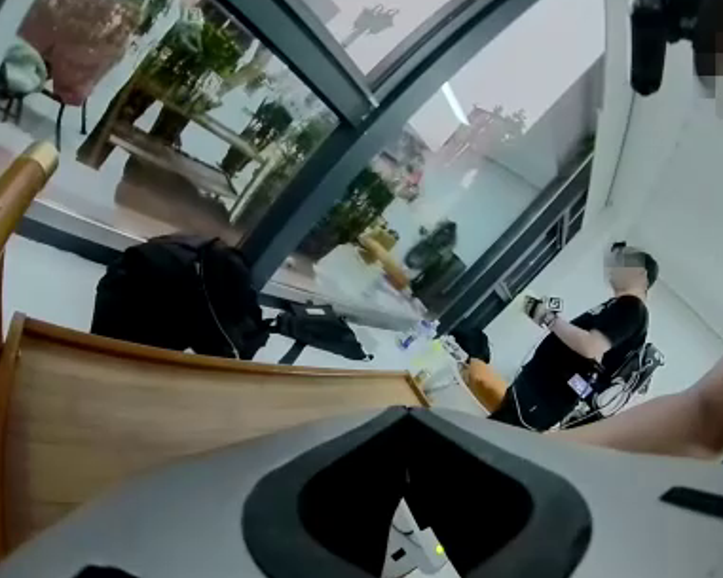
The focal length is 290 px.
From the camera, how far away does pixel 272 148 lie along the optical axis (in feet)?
2.265

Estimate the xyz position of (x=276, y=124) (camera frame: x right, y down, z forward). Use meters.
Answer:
(-0.221, -0.405, 0.645)

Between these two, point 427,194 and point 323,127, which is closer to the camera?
point 323,127

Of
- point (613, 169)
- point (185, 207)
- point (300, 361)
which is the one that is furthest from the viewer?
point (613, 169)

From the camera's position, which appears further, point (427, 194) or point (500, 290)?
point (500, 290)

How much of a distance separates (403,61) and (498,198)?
3.841ft

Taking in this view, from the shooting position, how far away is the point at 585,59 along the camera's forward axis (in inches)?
32.40

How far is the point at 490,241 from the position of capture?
1913 mm

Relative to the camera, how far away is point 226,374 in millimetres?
324

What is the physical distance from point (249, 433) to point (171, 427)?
0.273 ft

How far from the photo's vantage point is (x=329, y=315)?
1046mm

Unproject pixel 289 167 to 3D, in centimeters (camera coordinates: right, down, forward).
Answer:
(-20.4, -33.2, 75.0)

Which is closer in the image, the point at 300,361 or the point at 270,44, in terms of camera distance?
the point at 270,44

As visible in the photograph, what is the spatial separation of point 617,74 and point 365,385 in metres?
1.776

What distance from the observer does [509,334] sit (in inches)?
103.16

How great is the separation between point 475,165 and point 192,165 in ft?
3.656

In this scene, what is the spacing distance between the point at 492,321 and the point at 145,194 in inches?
113.36

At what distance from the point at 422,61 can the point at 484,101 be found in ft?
1.485

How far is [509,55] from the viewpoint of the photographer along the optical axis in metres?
0.743

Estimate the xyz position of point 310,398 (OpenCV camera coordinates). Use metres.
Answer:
(-0.074, 0.155, 0.395)

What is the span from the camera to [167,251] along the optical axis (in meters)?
0.547

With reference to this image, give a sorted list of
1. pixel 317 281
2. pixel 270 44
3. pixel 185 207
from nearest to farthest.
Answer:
pixel 270 44, pixel 185 207, pixel 317 281

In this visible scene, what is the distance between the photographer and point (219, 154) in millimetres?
642
